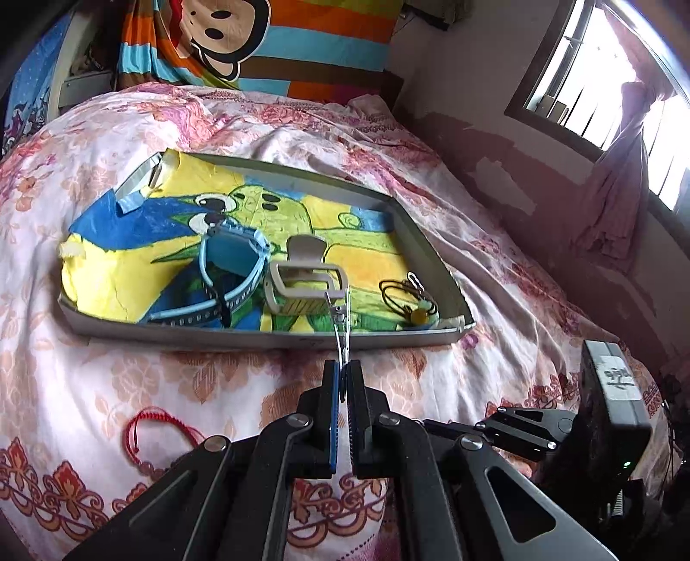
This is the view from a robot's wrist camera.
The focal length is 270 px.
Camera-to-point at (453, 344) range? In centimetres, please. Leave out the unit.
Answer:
25.4
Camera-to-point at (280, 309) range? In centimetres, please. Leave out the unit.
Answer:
19.4
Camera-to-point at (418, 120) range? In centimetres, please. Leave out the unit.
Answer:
130.4
